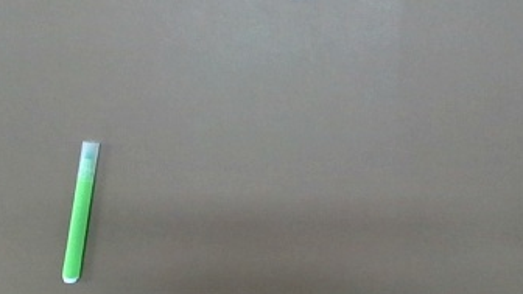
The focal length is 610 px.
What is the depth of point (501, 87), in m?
0.546
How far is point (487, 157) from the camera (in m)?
0.548
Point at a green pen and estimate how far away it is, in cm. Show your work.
Pixel: (81, 213)
Endpoints: (70, 284), (92, 143)
Apparent size = sqrt((92 - 70)**2 + (284 - 143)**2) = 143 px
Physical size ~ 13.2 cm
Depth = focal length * physical size / apparent size = 610 * 13.2 / 143 = 56.3 cm
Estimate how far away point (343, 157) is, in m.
0.552
